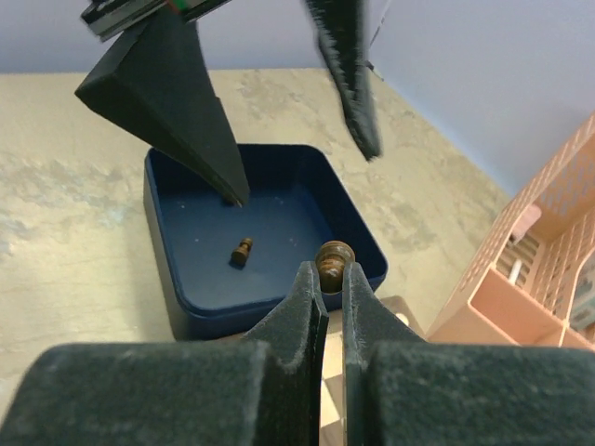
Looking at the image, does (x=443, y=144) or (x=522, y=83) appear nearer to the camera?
(x=522, y=83)

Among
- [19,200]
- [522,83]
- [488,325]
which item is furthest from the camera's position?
[522,83]

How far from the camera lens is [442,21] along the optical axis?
2.223 feet

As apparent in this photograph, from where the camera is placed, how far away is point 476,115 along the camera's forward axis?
66.8 centimetres

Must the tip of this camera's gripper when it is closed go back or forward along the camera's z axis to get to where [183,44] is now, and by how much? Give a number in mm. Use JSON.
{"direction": "forward", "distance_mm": 41}

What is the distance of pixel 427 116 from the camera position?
748mm

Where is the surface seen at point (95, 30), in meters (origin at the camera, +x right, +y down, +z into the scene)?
(-0.069, -0.066, 0.146)

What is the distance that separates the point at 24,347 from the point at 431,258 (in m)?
0.393

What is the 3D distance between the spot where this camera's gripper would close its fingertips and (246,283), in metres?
0.234

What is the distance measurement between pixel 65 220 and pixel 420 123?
566 mm

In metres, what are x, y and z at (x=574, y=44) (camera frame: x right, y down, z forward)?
(0.386, -0.251, 0.527)

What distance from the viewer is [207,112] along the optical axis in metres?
0.191

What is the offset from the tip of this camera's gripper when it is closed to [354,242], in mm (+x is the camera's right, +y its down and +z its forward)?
(45, 3, 257)

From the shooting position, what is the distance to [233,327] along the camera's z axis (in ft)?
1.002

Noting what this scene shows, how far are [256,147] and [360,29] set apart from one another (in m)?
0.298

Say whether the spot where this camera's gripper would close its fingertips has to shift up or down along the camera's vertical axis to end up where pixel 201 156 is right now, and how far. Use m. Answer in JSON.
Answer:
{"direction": "up", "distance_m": 0.046}

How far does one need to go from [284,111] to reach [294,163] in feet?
0.532

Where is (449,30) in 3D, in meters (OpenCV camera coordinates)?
(0.261, -0.331, 0.671)

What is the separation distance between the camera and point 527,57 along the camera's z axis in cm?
58.0

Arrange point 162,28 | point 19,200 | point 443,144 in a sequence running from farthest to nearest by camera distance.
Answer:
1. point 443,144
2. point 19,200
3. point 162,28

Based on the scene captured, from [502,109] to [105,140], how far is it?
57.5 centimetres

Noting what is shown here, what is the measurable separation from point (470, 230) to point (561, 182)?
0.137 metres

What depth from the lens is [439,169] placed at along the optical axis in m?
0.617

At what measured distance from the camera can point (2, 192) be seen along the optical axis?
36.8 cm

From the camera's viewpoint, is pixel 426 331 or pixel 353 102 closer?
pixel 353 102

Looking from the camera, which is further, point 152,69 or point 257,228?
point 257,228

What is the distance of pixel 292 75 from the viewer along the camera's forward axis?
2.212 feet
